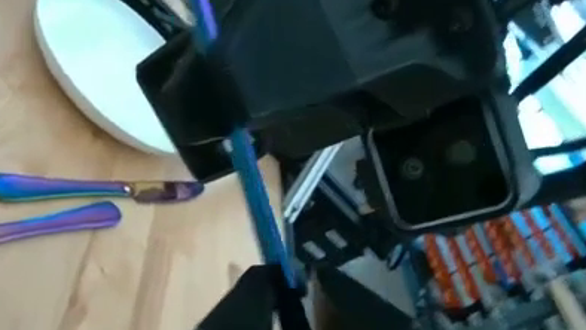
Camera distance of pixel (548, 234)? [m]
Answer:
3.412 m.
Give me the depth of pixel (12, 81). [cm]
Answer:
34.5 cm.
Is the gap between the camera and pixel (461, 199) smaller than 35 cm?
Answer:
Yes.
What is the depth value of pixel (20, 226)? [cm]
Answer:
28.0 cm.
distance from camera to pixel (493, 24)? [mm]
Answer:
128 mm.
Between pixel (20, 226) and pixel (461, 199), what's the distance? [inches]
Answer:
9.9 in.
